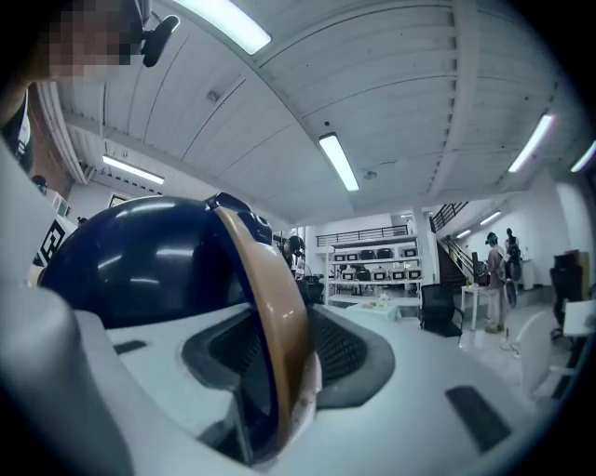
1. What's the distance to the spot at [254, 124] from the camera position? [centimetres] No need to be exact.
Roughly 140 centimetres.
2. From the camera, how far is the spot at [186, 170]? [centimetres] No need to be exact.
Looks like 197 centimetres.
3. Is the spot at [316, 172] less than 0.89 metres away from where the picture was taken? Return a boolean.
False
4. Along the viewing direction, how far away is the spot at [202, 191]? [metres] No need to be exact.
Roughly 2.83 metres.
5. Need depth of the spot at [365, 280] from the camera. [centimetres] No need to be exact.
About 258 centimetres.
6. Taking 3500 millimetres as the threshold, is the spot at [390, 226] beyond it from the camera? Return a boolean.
True
